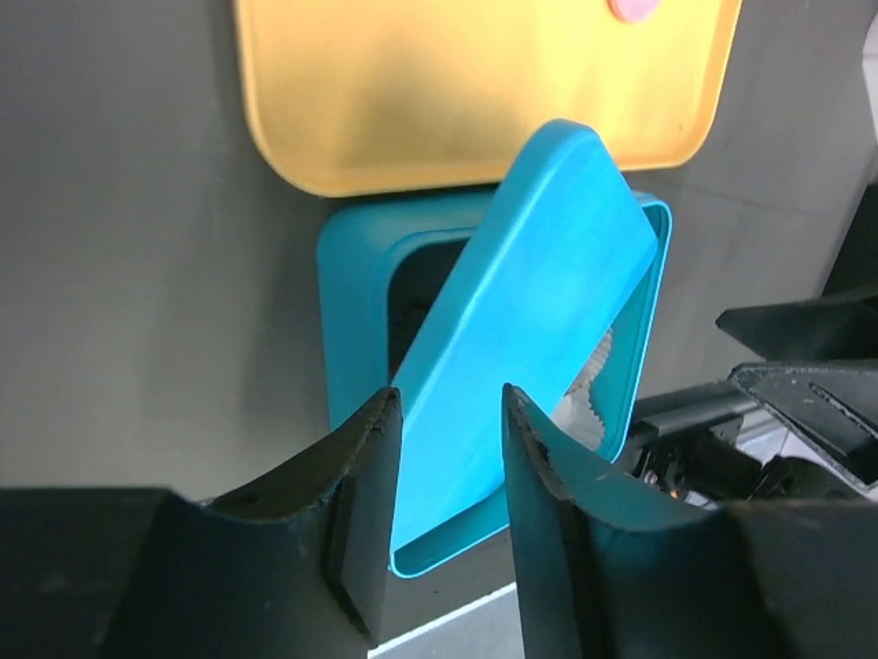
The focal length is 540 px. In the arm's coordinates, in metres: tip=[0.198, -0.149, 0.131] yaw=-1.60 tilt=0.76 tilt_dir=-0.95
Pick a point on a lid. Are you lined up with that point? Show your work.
Lid: at (534, 304)
Spot straight below the gripper: (398, 363)
Offset right in the image ≈ 0.067 m
Offset up in the image ≈ 0.001 m
Image right, in the arm's axes = (cos(yaw), sin(yaw)) = (cos(-1.60), sin(-1.60)) = (-0.029, -1.000)
Image up, in the arm's axes = (-sin(yaw), cos(yaw)) = (1.000, -0.029)
Move = offset right * image right + offset up * image up = 0.067 * (-0.029, -1.000) + 0.001 * (1.000, -0.029) = (-0.001, -0.067) m
Target = tip + move = (0.198, -0.149) + (-0.001, -0.067) = (0.197, -0.216) m
Distance to move = sqrt((-0.001)^2 + (-0.067)^2) = 0.067 m
Lined up (within 0.02 m)? 0.067 >= 0.02, so no
